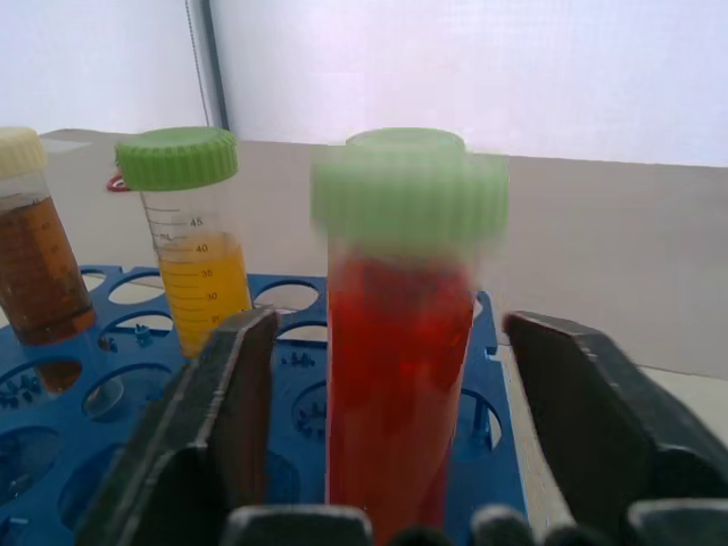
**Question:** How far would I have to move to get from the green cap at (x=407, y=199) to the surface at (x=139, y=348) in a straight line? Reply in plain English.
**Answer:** Around 144 mm, point to point.

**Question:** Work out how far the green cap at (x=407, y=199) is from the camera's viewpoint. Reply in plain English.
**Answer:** The camera is 68 mm from the green cap at (x=407, y=199).

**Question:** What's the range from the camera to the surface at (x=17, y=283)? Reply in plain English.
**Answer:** It's 154 mm away.

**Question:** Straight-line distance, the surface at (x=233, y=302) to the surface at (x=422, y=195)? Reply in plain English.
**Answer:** My estimate is 106 mm.

